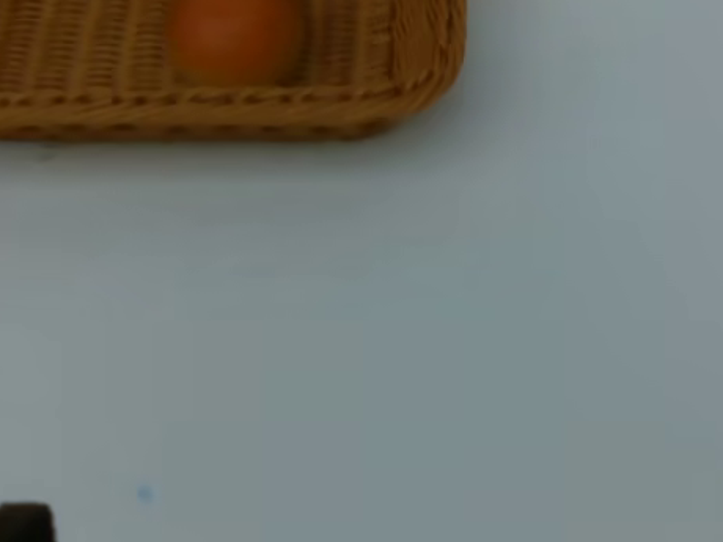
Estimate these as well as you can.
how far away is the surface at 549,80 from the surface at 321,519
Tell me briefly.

~26.1 centimeters

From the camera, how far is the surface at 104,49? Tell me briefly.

Estimated at 52.0 centimeters.

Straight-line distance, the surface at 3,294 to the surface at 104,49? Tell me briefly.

About 14.6 centimeters, straight-line.

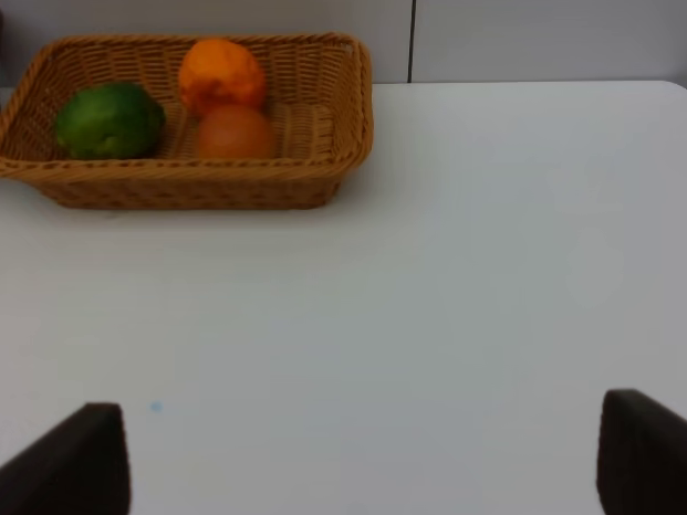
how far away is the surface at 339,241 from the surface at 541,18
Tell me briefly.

~30.2 centimeters

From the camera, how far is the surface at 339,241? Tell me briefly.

Estimated at 52.8 centimeters.

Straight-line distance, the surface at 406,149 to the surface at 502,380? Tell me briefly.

About 25.1 centimeters, straight-line.

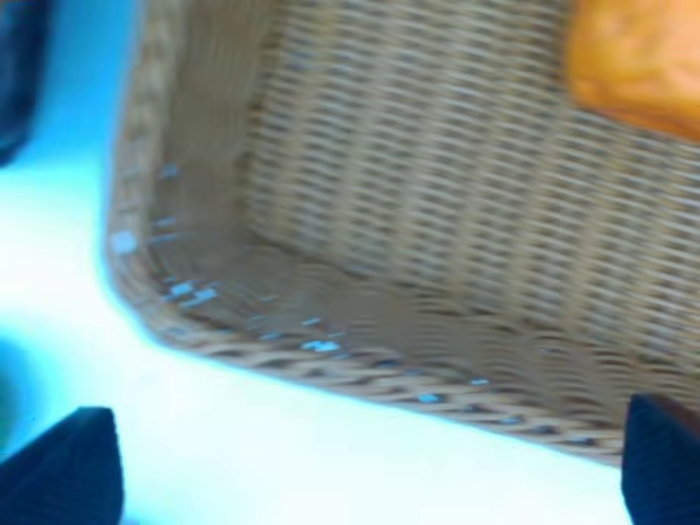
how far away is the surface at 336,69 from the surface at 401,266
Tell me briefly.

~8.2 centimeters

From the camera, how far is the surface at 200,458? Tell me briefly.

Estimated at 29.1 centimeters.

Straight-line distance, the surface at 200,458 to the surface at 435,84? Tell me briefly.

About 18.8 centimeters, straight-line.

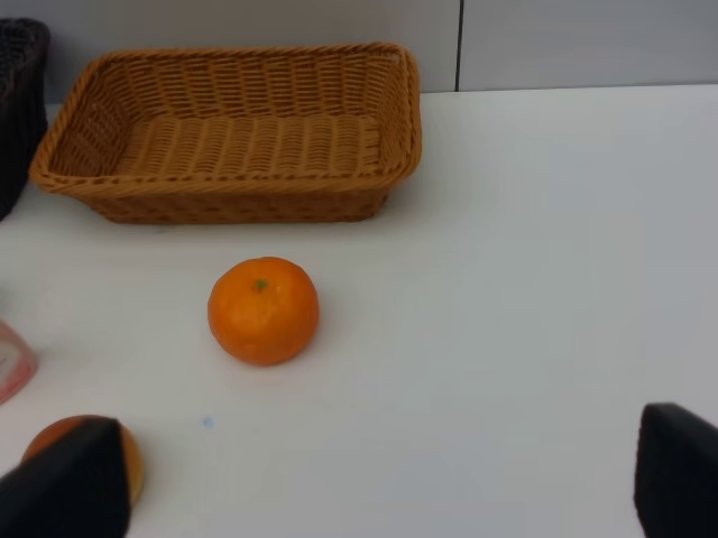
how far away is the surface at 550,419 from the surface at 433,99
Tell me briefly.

~36.6 centimeters

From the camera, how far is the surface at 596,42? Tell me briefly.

Estimated at 63.8 centimeters.

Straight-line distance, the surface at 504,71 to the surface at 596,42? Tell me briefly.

About 8.6 centimeters, straight-line.

